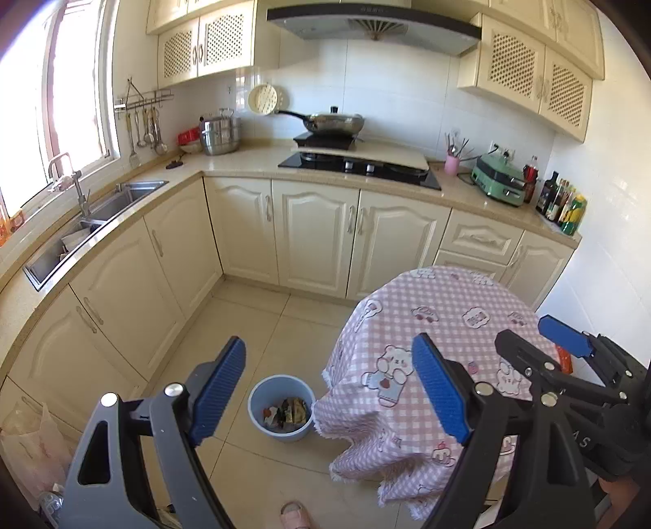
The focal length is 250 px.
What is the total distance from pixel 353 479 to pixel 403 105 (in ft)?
5.862

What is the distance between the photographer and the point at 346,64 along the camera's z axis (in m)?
1.079

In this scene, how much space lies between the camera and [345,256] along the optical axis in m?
1.254

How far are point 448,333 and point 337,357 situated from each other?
1.028 feet

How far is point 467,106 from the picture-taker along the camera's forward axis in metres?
1.058

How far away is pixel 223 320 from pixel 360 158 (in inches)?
45.11

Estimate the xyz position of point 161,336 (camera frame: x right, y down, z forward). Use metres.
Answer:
(-0.825, 0.320, 1.011)

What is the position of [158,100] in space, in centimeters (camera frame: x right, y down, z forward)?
(-110.1, -111.9, 105.4)

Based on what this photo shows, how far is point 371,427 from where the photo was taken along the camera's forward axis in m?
0.476

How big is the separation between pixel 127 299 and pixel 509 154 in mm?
2164

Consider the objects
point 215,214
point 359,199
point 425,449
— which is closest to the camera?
point 425,449

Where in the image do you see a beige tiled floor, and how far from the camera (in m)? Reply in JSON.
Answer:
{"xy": [252, 325], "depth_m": 1.357}

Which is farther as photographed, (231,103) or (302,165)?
(231,103)

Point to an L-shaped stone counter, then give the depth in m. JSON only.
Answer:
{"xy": [252, 162], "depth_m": 1.165}

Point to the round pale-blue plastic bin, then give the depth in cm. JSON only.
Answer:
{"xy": [281, 407], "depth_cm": 95.0}

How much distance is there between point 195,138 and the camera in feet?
4.390

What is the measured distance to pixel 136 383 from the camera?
822 millimetres

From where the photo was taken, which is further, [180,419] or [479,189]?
[479,189]

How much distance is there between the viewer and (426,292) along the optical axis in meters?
0.615

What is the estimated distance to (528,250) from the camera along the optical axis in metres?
0.948
